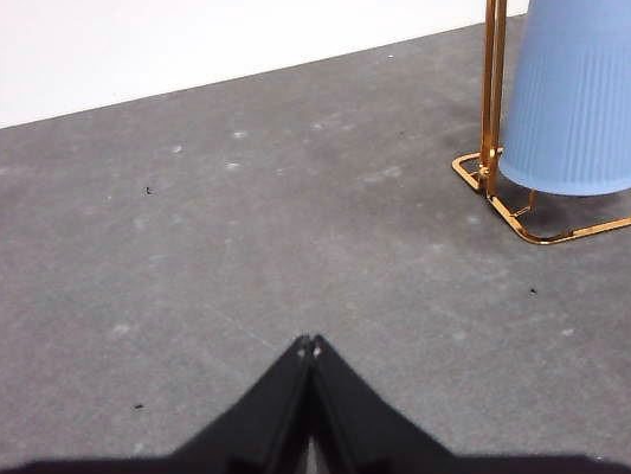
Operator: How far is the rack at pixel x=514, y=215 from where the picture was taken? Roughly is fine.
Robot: 36 cm
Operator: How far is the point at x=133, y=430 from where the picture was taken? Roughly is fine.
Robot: 26 cm
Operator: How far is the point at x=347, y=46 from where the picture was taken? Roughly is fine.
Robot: 74 cm
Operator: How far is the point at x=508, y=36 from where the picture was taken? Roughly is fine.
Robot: 68 cm
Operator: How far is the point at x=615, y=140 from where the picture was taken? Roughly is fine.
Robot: 28 cm
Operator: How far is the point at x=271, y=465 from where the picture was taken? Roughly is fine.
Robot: 8 cm
